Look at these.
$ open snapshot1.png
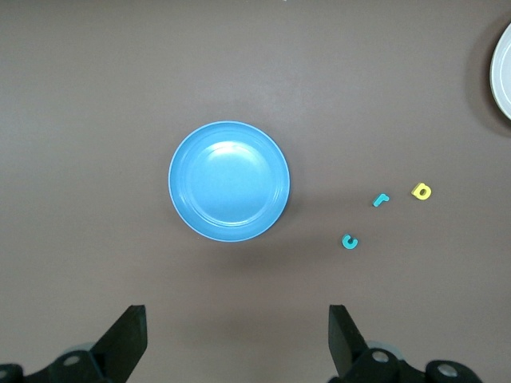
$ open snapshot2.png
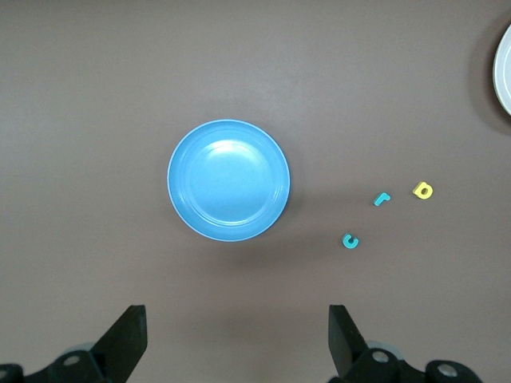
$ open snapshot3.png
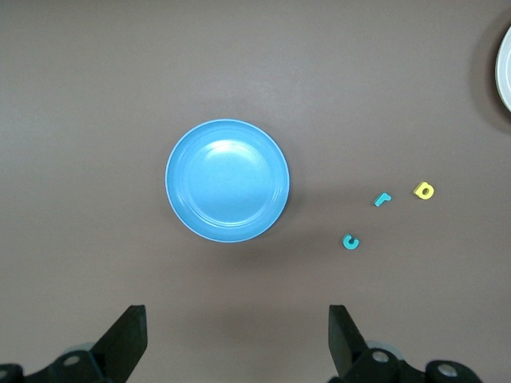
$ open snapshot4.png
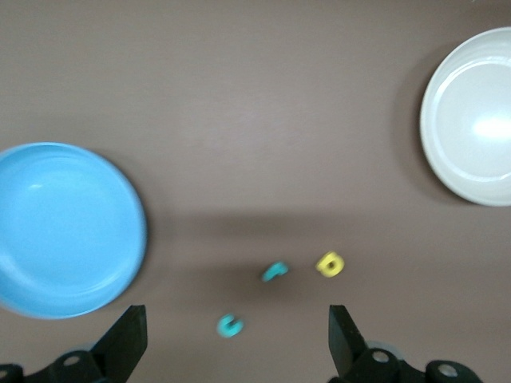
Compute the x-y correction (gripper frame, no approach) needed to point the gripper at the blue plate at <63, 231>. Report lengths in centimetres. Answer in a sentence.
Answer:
Aiming the tool tip at the blue plate at <63, 231> without moving forward requires 21.7 centimeters left and 0.3 centimeters up.
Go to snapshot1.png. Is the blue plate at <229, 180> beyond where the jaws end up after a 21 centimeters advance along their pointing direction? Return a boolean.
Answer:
True
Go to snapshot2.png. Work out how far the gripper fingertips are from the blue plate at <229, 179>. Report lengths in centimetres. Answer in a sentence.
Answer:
Distance from the claw tips to the blue plate at <229, 179> is estimated at 36.0 centimeters.
